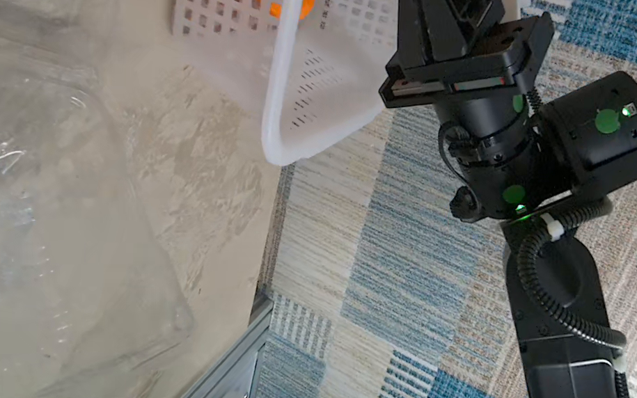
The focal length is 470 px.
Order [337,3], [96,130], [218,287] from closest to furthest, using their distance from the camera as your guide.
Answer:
1. [96,130]
2. [337,3]
3. [218,287]

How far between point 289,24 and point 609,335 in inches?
10.66

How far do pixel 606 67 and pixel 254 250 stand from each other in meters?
0.420

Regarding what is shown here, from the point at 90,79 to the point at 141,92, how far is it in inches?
1.62

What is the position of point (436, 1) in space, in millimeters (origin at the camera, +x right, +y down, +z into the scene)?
(69, -108, 256)

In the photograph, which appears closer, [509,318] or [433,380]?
[509,318]

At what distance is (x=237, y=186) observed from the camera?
47.5 centimetres

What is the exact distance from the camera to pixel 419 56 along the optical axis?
277 millimetres

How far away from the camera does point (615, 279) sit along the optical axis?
467 millimetres

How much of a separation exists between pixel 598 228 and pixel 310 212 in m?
0.344

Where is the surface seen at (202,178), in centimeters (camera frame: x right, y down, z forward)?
(-9.6, -1.9, 41.6)

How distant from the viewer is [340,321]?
0.657 meters

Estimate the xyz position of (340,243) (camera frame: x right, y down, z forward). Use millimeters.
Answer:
(31, 52, 620)

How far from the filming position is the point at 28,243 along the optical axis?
0.937 ft

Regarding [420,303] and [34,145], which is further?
[420,303]

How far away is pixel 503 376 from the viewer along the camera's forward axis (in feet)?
1.839

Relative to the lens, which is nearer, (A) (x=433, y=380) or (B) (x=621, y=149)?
(B) (x=621, y=149)

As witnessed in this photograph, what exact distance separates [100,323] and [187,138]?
14.0 cm

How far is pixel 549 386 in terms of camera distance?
305mm

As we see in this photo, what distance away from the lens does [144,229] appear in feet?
1.218

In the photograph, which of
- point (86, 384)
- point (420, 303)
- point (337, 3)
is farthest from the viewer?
point (420, 303)

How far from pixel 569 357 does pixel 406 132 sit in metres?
0.298

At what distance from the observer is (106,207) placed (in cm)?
32.7
